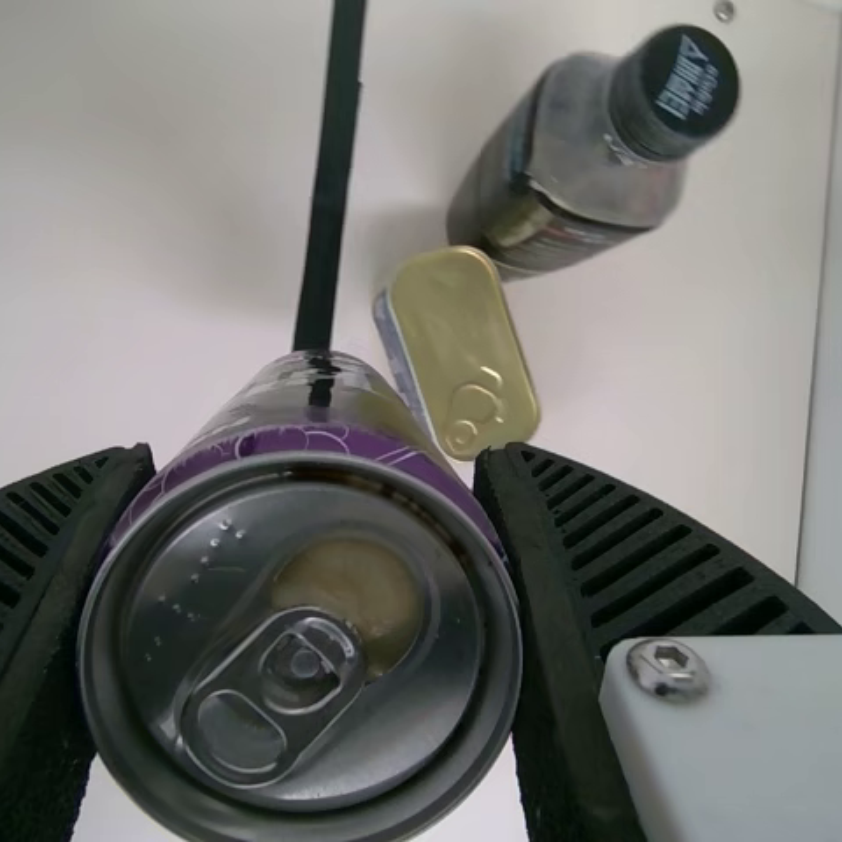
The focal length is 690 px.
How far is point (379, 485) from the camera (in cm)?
8.5
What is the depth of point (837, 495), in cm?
40.4
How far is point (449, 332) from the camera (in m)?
0.326
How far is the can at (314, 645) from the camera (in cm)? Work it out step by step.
True span ≈ 5.5 cm
Endpoints: (151, 481), (463, 794)
Span in the image = sqrt((463 - 151)^2 + (794 - 481)^2) = 442 px
Distance from the camera = focal length * true span / span in the image = 690 * 5.5 / 442 = 8.6 cm
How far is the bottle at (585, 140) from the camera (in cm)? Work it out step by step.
True span ≈ 7.2 cm
Endpoints: (528, 94), (671, 211)
Span in the image = sqrt((671 - 528)^2 + (211 - 94)^2) = 185 px
Distance from the camera = focal length * true span / span in the image = 690 * 7.2 / 185 = 26.9 cm
